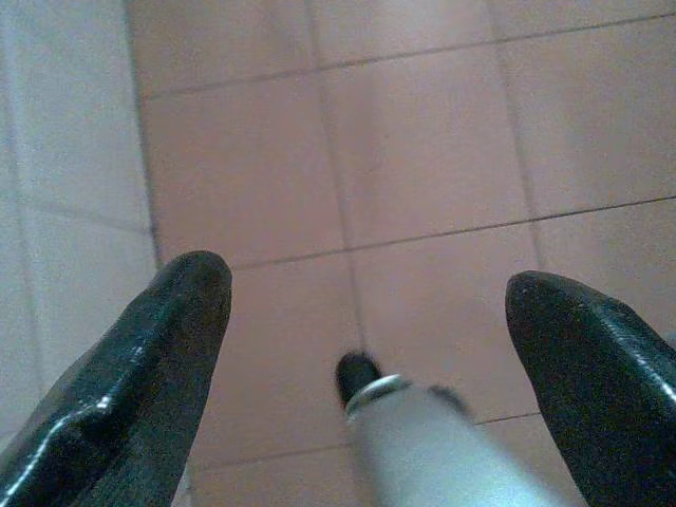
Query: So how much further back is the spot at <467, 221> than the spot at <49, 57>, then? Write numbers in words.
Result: One hundred eighty-seven millimetres.
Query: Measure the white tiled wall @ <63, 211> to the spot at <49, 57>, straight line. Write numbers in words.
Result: One hundred seventy-nine millimetres.
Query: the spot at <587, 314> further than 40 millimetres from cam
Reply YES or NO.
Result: YES.
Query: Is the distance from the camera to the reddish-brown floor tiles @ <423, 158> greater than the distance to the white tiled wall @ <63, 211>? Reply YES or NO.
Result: YES.
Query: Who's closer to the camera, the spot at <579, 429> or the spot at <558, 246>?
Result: The spot at <579, 429>.
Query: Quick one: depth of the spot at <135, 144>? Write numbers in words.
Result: Six hundred seventy-five millimetres.
